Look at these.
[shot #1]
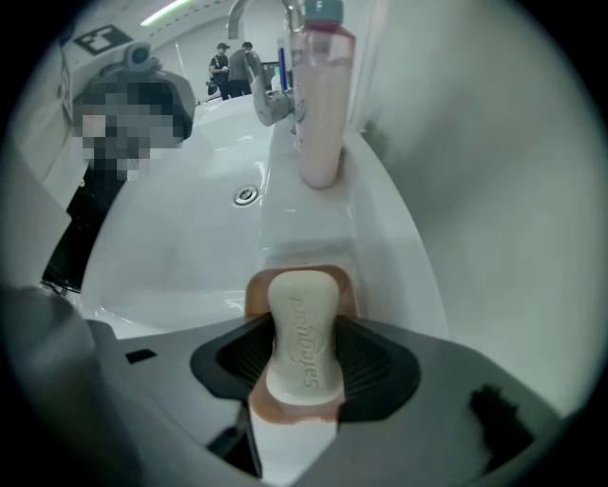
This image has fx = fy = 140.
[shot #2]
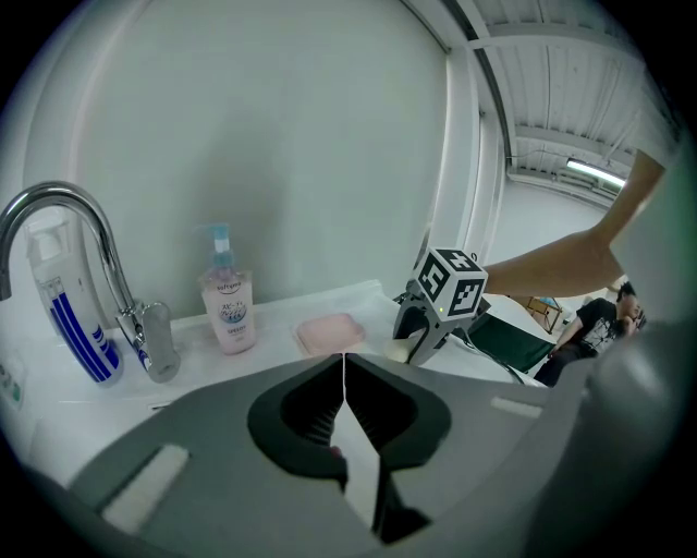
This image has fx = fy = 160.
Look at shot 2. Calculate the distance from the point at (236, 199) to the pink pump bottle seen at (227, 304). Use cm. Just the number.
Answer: 29.4
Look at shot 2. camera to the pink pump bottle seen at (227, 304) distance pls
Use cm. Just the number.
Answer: 18.2
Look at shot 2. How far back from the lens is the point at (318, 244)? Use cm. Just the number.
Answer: 54.0
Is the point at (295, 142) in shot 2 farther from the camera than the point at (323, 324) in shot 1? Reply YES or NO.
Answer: YES
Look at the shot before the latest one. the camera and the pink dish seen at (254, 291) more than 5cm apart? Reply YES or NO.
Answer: YES
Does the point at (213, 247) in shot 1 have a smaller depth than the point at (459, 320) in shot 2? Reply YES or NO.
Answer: NO
